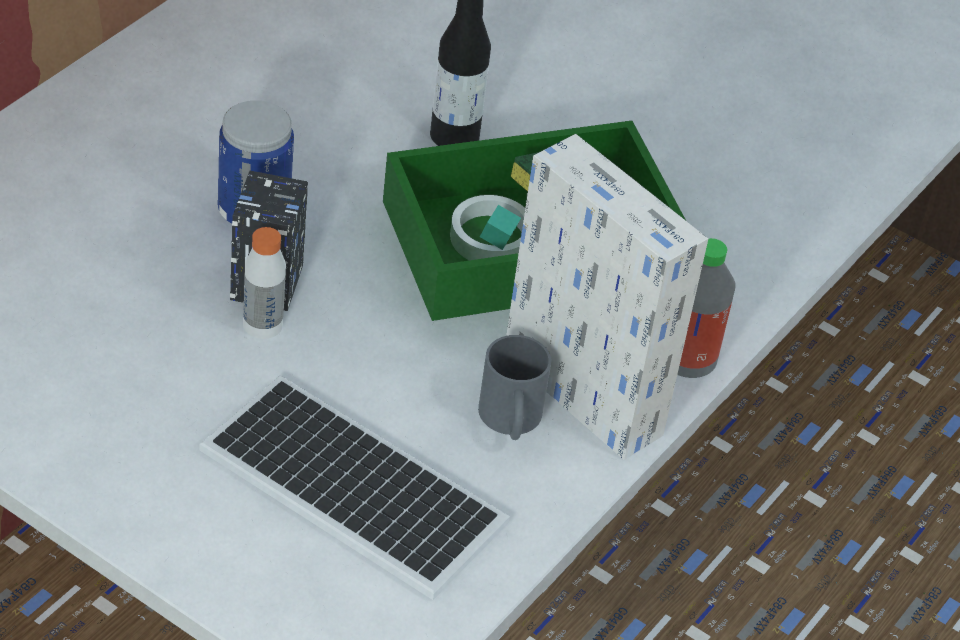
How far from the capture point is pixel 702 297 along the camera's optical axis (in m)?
2.44

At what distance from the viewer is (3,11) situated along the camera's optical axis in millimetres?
2632

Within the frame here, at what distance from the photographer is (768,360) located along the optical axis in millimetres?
3617

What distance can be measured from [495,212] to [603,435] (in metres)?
0.31

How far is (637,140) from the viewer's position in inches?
105.50

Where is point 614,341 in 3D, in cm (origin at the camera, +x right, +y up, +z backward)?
(13.7, -2.2, -234.4)

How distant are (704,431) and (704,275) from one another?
1.09 meters

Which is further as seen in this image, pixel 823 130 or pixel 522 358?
pixel 823 130

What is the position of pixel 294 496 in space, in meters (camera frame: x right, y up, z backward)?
(-0.187, -0.178, -2.327)

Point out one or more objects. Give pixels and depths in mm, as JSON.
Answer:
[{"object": "bottle", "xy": [264, 285], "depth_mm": 2441}, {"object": "box", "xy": [605, 292], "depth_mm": 2319}]

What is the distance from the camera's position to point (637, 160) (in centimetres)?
267.8

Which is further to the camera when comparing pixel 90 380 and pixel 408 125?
pixel 408 125

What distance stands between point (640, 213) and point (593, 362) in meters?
0.20

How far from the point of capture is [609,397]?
2.39 meters

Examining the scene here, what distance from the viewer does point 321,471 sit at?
2351 millimetres

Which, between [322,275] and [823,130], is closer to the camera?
[322,275]

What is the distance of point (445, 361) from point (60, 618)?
90.1 cm

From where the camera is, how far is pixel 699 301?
96.03 inches
